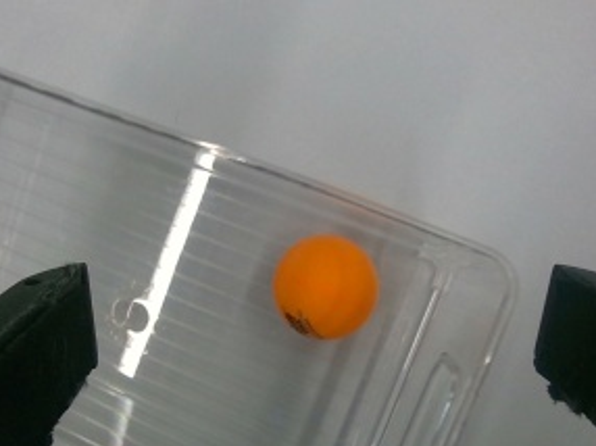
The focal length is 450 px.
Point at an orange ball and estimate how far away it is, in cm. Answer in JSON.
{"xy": [326, 284], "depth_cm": 16.7}
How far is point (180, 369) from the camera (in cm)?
21.9
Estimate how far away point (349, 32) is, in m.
0.202
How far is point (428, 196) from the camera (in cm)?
19.8
